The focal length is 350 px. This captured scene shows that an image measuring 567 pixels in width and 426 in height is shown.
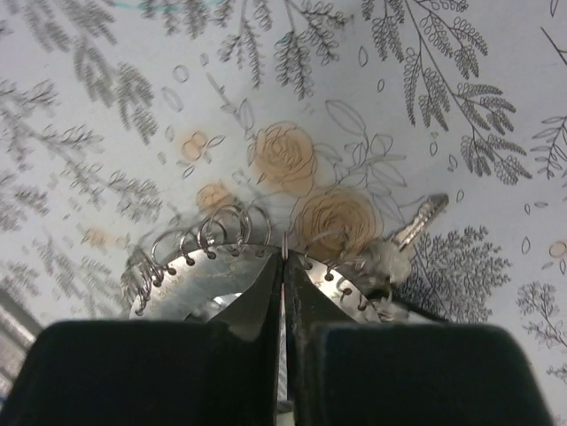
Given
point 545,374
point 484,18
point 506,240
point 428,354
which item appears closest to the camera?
point 428,354

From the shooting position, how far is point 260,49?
13.7 cm

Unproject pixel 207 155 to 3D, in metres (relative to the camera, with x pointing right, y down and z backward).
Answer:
(-0.035, -0.027, -0.156)

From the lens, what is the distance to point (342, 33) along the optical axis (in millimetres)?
132

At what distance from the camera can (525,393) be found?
3.0 cm

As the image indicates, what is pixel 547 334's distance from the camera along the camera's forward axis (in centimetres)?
17.1

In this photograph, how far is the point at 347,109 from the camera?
14.2 cm

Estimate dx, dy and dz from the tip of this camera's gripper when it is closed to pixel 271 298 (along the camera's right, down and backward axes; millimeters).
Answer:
(-3, 4, 55)

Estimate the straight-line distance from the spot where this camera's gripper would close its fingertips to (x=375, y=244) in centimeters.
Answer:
4.4

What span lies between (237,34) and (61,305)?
17.6 cm

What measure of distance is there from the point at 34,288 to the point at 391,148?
20.5 centimetres

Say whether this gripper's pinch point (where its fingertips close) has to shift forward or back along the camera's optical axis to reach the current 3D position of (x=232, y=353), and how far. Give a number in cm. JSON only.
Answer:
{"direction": "back", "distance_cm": 11.2}

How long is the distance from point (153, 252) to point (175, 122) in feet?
0.220

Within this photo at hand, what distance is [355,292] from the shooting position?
0.163m

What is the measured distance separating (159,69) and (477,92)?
12.9 centimetres

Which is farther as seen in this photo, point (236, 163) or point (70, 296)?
point (70, 296)

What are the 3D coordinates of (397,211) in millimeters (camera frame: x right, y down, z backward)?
(50, -2, -156)

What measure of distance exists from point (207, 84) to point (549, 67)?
5.24 inches

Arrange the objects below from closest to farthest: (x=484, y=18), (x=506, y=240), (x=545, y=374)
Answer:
(x=484, y=18)
(x=506, y=240)
(x=545, y=374)

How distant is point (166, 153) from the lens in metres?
0.157

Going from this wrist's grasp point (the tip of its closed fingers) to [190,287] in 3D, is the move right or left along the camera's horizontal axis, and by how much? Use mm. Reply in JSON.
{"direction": "left", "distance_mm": 46}

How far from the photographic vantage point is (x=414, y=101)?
0.455ft

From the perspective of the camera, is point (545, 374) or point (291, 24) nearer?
point (291, 24)

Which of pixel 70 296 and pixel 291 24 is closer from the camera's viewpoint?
pixel 291 24

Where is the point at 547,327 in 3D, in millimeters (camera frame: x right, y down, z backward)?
(129, 54, -169)

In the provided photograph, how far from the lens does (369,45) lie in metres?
0.133

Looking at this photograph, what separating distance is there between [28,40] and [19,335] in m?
0.169
